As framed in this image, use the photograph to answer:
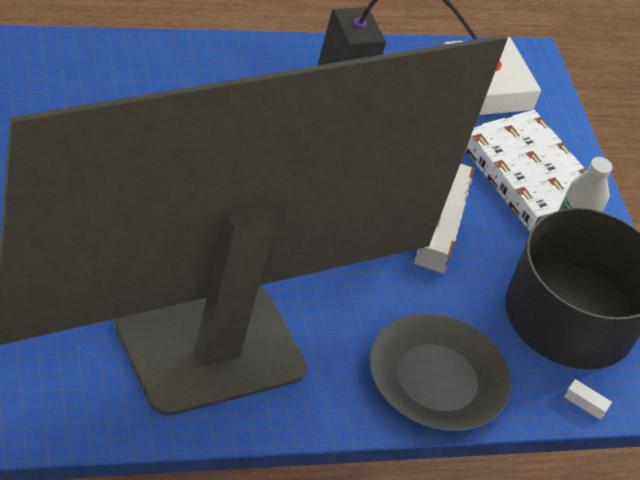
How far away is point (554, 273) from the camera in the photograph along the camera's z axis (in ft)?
7.406

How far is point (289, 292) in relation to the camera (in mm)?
2137

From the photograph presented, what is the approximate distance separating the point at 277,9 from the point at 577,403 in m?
1.752

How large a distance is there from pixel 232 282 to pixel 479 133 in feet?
2.081

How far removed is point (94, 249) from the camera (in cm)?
177.5

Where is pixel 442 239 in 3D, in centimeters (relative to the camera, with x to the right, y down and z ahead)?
(17.3, -0.1, 220.6)

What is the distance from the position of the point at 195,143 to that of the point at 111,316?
0.288 m

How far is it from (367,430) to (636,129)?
5.872 feet

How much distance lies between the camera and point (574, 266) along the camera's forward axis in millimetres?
2275

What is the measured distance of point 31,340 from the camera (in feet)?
6.547

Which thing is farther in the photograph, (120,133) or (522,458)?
(522,458)

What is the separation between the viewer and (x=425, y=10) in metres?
3.729

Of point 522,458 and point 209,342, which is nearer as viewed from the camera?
point 209,342

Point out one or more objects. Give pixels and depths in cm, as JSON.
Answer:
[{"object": "pot", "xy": [585, 278], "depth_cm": 226.3}, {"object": "block", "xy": [587, 399], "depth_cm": 209.1}]

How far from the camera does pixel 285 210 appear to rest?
6.166ft

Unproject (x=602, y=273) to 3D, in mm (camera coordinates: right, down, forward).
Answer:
(410, 49, 2267)

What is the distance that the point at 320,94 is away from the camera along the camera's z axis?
68.63 inches

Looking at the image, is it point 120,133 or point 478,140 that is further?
point 478,140
